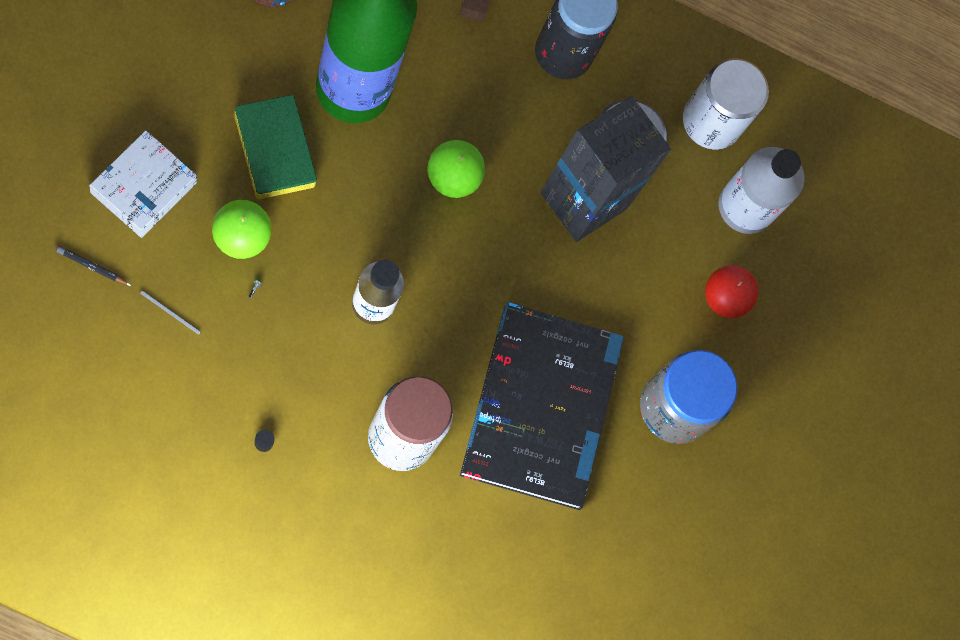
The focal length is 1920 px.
Depth of the jar at pixel (410, 423) from the viewer?
(A) 4.05 meters (B) 1.38 meters (C) 1.98 meters (D) 2.83 meters
C
How far away does the can at pixel (725, 103) sit from the point where this was shot?
(A) 0.71 meters (B) 2.18 meters (C) 1.24 meters (D) 3.82 meters
B
which of pixel (899, 54) and the bottle at pixel (761, 189) does the camera see from farther away
(A) the bottle at pixel (761, 189) (B) pixel (899, 54)
B
Pixel (585, 530) is how far from the camera?
(A) 2.14 meters (B) 3.65 meters (C) 1.25 meters (D) 6.24 meters
A
